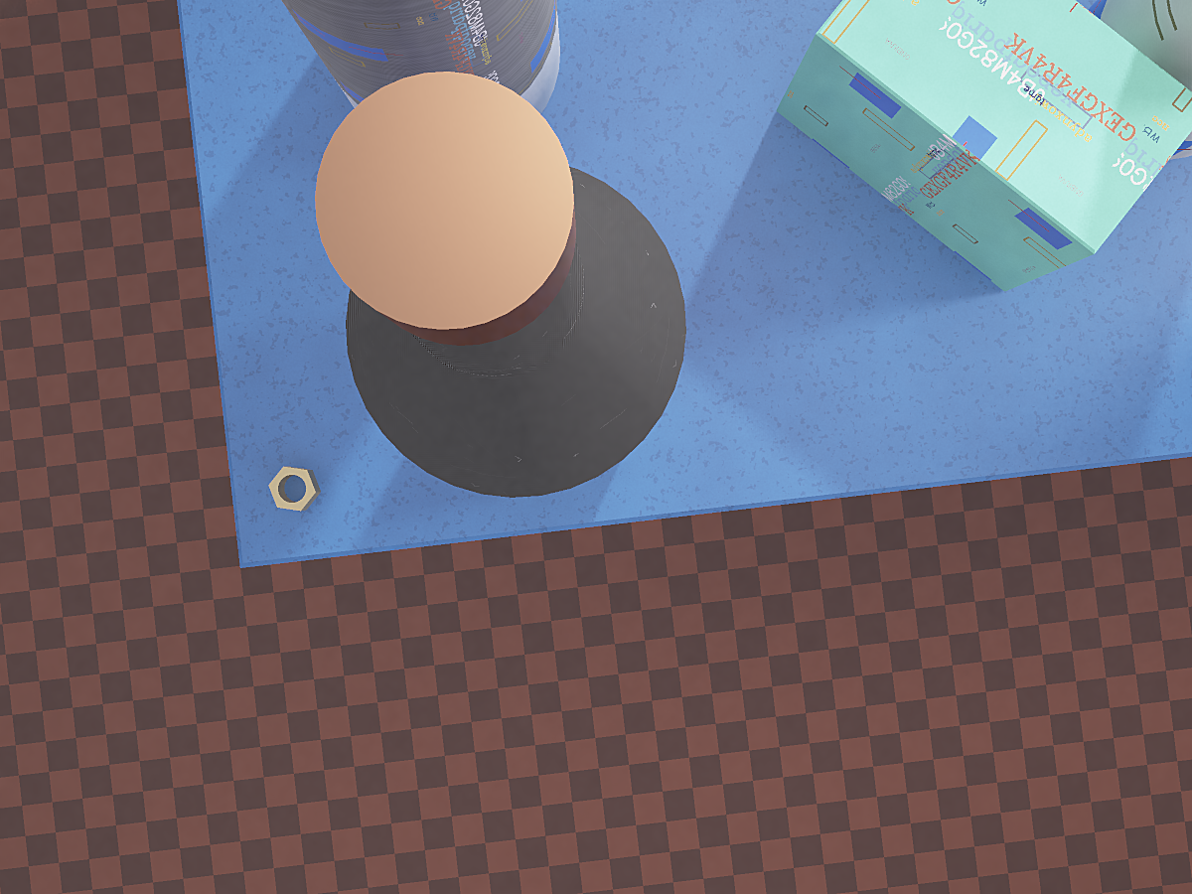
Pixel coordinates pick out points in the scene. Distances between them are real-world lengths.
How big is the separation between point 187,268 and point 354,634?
1.523 ft

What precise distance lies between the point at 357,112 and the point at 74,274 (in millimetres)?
1265

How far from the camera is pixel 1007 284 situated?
41.7 cm

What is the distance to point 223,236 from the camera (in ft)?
1.40

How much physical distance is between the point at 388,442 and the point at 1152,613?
1.10 metres

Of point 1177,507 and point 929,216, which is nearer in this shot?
point 929,216

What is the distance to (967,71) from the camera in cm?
34.9

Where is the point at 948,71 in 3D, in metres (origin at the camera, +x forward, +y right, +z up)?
(0.349, 0.115, 0.122)

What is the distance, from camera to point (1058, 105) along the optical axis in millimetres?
349

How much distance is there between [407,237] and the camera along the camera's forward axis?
0.407 ft

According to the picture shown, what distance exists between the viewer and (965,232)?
0.40 m

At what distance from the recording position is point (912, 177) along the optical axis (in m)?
0.39

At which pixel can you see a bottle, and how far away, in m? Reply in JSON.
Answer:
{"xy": [477, 266], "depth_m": 0.124}

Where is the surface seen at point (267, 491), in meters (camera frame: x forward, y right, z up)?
(0.424, -0.130, -0.017)

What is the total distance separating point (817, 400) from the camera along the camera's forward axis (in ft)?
1.40

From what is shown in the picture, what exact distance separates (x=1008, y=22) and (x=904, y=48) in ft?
0.12

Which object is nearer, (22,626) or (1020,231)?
(1020,231)

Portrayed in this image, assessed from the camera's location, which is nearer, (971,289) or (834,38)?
(834,38)
